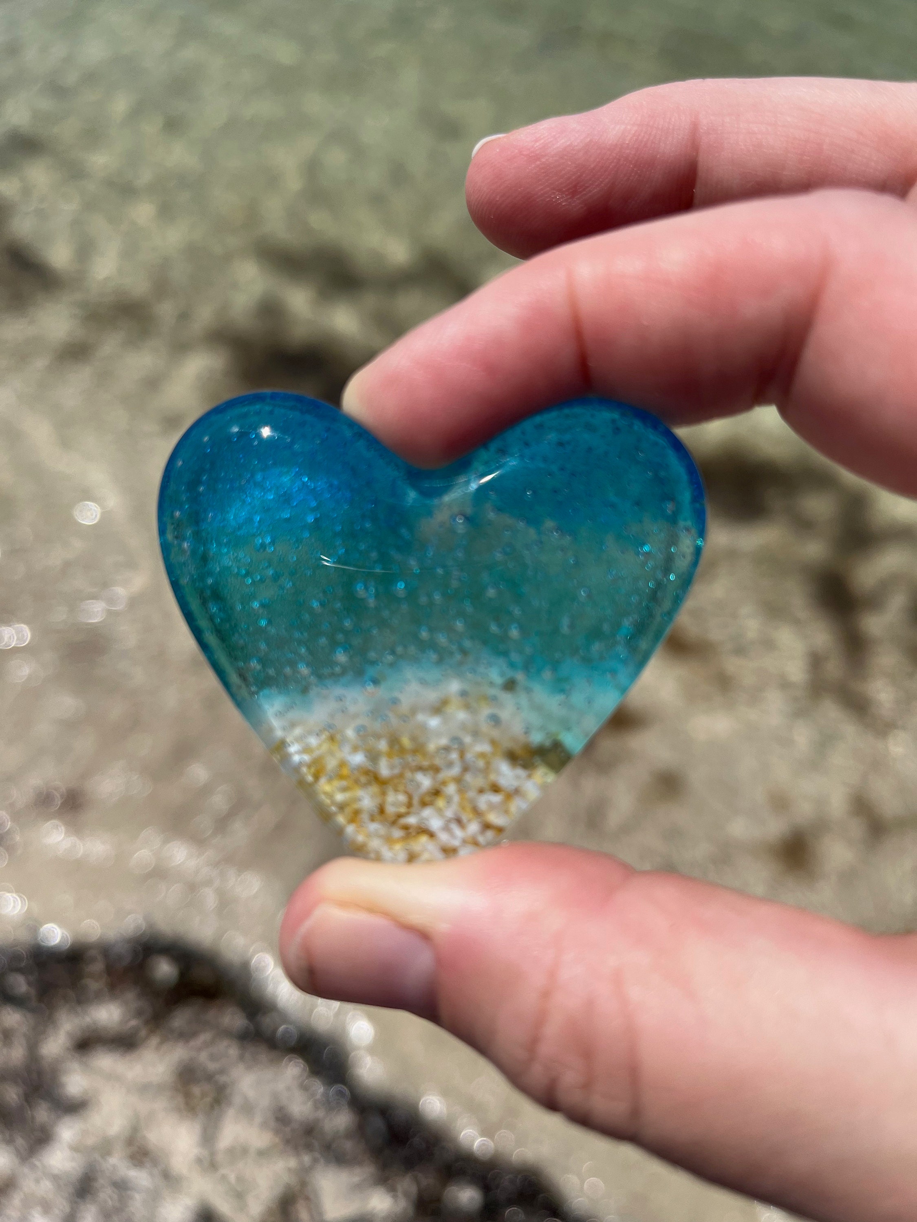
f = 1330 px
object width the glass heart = 5.3 cm.
